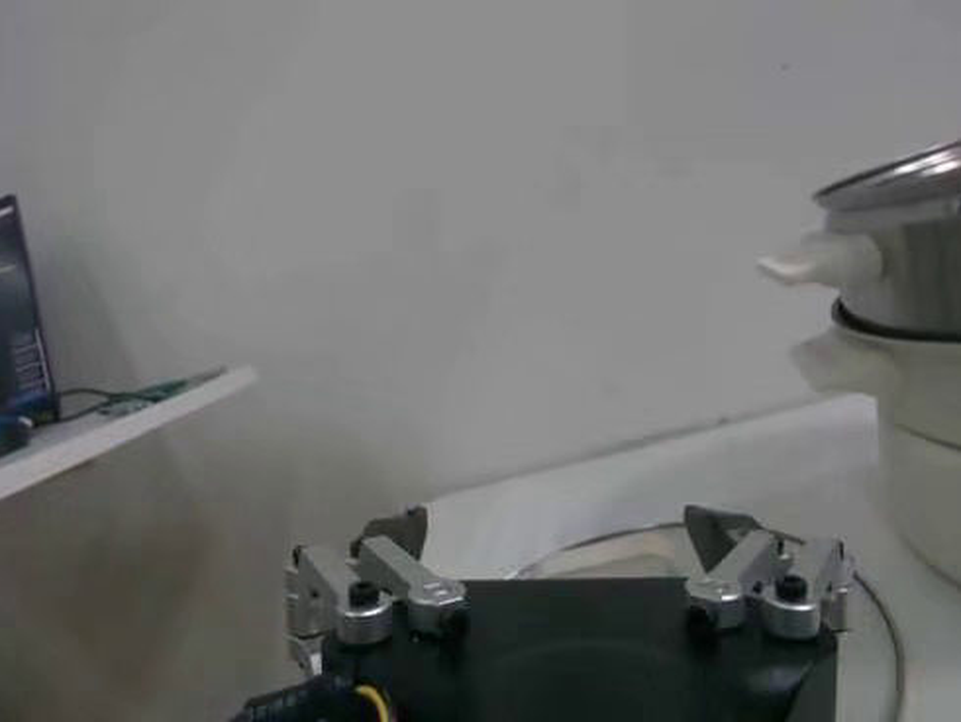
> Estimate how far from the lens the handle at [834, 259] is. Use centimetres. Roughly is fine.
32 centimetres
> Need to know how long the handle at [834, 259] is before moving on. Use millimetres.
67 millimetres
